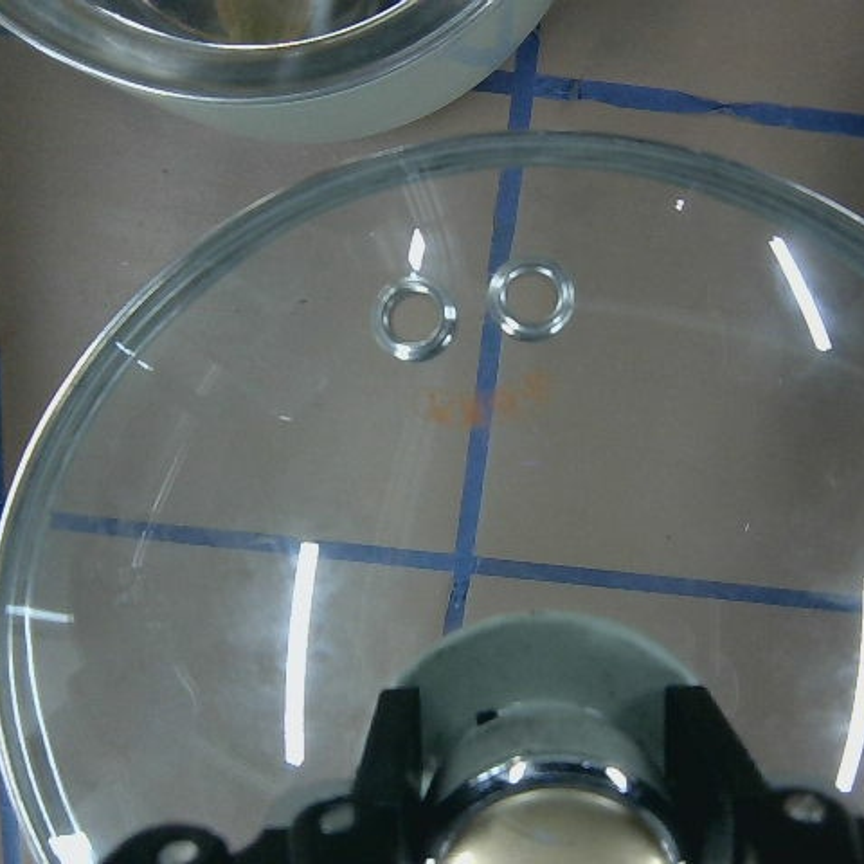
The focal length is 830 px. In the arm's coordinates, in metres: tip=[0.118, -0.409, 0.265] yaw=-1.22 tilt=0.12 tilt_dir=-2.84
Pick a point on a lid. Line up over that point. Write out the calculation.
Lid: pixel (342, 445)
Spot straight below the gripper: (509, 433)
Offset right in the image ≈ -0.081 m
Offset up in the image ≈ 0.000 m
Image right, in the arm's axes = (cos(yaw), sin(yaw)) = (cos(-1.22), sin(-1.22)) = (0.344, -0.939)
Image up, in the arm's axes = (-sin(yaw), cos(yaw)) = (0.939, 0.344)
Move = offset right × image right + offset up × image up = -0.081 × (0.344, -0.939) + 0.000 × (0.939, 0.344) = (-0.028, 0.076) m
Goal = tip + move = (0.118, -0.409) + (-0.028, 0.076) = (0.090, -0.333) m
Length of the move = √((-0.028)² + 0.076²) = 0.081 m
Lined up to begin with (within 0.02 m)? 0.081 ≥ 0.02, so no
